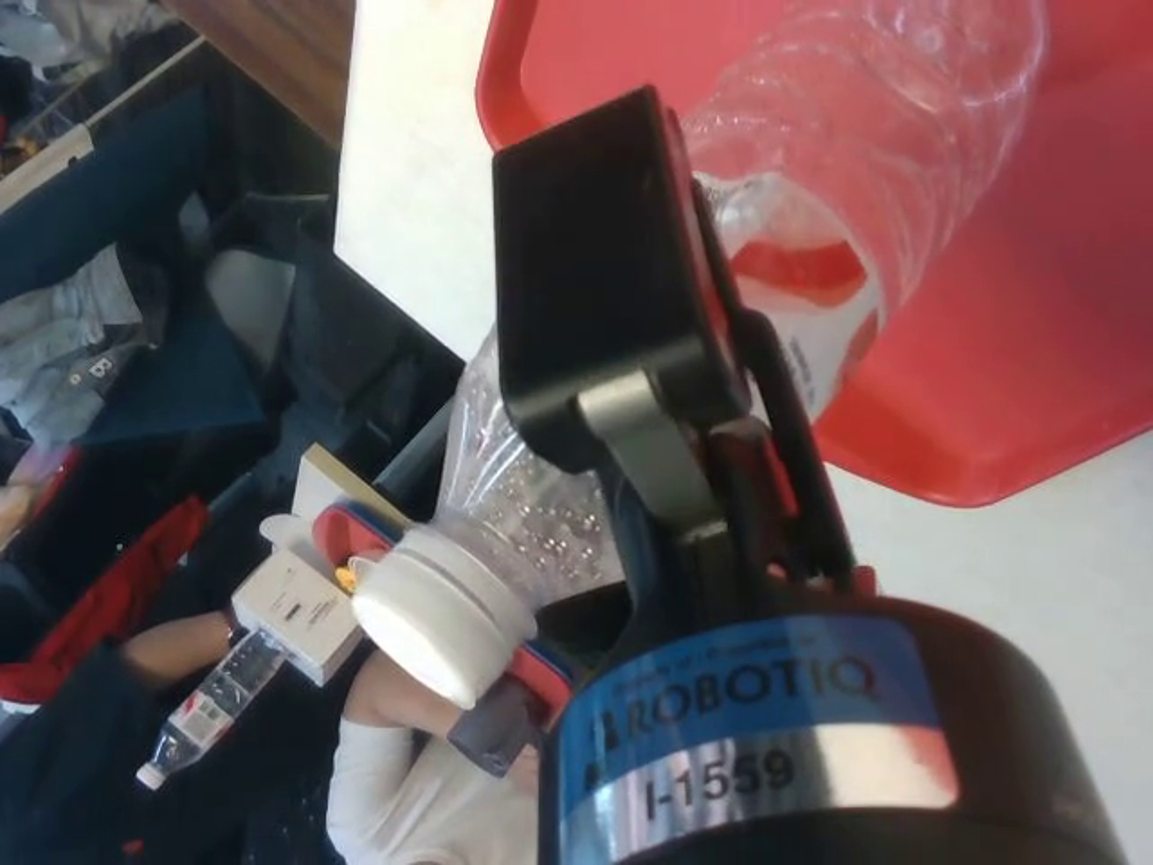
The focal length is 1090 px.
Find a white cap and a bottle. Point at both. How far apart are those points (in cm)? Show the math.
White cap: at (429, 604), depth: about 20.2 cm
Bottle: at (206, 716), depth: about 129.5 cm
Difference across the image: about 49.8 cm
Depth difference = 129.5 - 20.2 = 109.3 cm
Distance = sqrt(difference across the image^2 + depth difference^2) = sqrt(49.8^2 + 109.3^2) = 120.1 cm
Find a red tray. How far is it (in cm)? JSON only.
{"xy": [1011, 373], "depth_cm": 38.6}
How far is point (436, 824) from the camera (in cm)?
181.0
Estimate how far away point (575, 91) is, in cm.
41.6
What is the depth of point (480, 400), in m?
0.215
